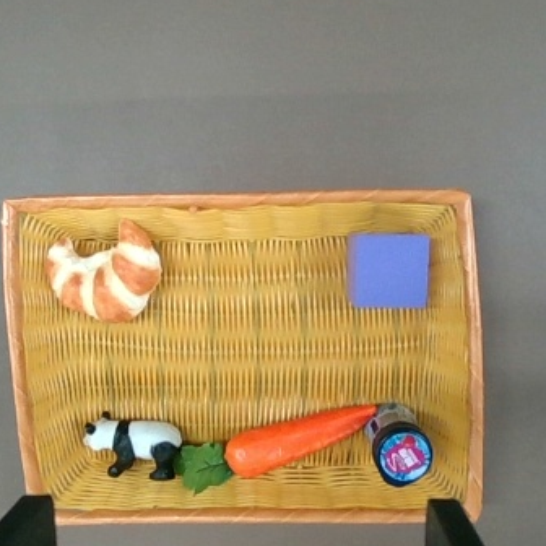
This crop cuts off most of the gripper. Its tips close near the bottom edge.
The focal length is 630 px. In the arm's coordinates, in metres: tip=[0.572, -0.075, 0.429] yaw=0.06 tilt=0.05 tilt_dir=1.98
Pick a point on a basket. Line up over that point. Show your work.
Basket: pixel (247, 338)
Going straight down, the gripper lands at: (277, 346)
Error right in the image: about -0.029 m
Error up in the image: about 0.007 m
Image right, in the arm's axes = (cos(yaw), sin(yaw)) = (cos(0.06), sin(0.06)) = (0.998, 0.060)
Image up, in the arm's axes = (-sin(yaw), cos(yaw)) = (-0.060, 0.998)
Move = error right * image right + error up * image up = -0.029 * (0.998, 0.060) + 0.007 * (-0.060, 0.998) = (-0.029, 0.005) m
Goal = tip + move = (0.572, -0.075) + (-0.029, 0.005) = (0.543, -0.070) m
Length of the move = sqrt((-0.029)^2 + 0.005^2) = 0.029 m
Lined up before moving (within 0.02 m)? 0.029 >= 0.02, so no
